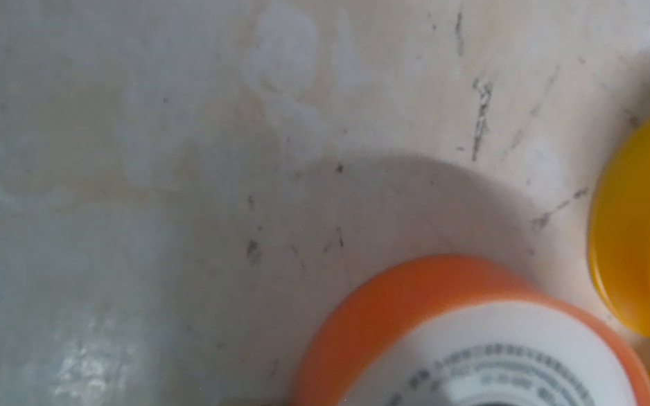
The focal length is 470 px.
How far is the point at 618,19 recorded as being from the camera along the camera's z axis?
0.099m

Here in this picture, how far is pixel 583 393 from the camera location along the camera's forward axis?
0.272 ft

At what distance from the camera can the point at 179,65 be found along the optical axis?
90 mm

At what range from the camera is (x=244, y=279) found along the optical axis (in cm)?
9.8

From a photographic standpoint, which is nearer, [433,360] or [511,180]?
[433,360]

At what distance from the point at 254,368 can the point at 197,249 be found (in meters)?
0.027

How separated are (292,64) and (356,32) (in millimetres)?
15

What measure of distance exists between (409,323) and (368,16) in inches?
2.21

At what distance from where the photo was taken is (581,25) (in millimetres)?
98

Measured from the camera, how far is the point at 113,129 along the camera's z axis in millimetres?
90

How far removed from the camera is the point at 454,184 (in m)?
0.100

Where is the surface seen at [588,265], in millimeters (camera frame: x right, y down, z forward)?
(64, 14, 108)

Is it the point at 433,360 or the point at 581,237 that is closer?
the point at 433,360

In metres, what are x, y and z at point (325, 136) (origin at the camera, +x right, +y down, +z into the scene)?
(0.000, -0.013, 0.095)

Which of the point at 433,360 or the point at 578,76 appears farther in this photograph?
the point at 578,76

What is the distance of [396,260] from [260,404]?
0.040 meters

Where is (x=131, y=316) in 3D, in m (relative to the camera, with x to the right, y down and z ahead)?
(-0.037, 0.021, 0.097)

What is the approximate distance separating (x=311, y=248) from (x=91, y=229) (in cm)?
4.2

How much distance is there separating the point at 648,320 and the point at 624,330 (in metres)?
0.017

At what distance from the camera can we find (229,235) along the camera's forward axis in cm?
9.6

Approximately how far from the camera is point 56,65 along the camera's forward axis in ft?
0.287
